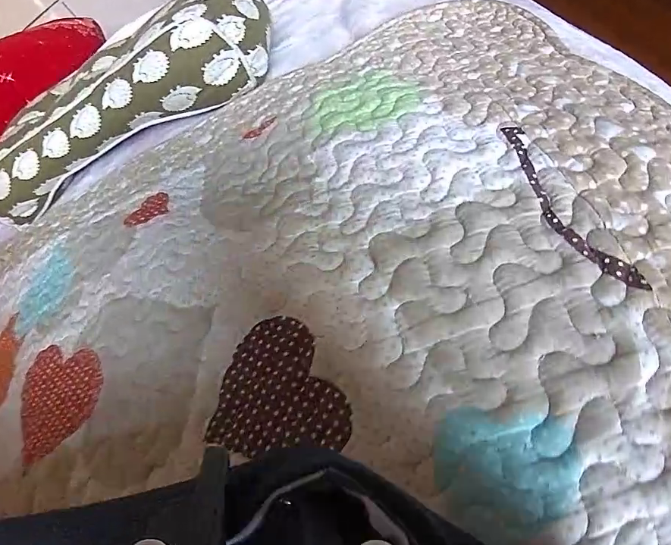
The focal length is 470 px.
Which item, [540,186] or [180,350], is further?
[180,350]

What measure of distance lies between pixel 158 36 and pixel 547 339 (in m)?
0.41

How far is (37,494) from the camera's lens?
0.22 metres

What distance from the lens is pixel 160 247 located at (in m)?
0.32

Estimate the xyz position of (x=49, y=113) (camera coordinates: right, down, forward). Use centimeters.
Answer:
(-32.8, -20.5, 45.9)

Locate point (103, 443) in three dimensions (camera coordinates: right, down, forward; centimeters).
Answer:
(-13.1, 9.6, 22.8)

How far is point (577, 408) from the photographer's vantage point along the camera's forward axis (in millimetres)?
143

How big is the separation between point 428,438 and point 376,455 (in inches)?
0.86

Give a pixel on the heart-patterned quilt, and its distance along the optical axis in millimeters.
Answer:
[568,311], 165 millimeters

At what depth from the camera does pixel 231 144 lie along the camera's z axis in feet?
1.20

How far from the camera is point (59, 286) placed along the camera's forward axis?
0.35m

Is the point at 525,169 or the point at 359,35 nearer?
the point at 525,169

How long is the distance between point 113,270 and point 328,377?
212 mm

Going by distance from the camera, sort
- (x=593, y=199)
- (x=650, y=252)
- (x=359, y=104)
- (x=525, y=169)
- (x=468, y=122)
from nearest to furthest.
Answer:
(x=650, y=252), (x=593, y=199), (x=525, y=169), (x=468, y=122), (x=359, y=104)

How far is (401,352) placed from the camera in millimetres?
190

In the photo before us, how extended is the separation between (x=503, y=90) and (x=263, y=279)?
189 mm

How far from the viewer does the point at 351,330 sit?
8.18 inches

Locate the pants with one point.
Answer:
[386,500]

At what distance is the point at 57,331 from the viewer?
310mm
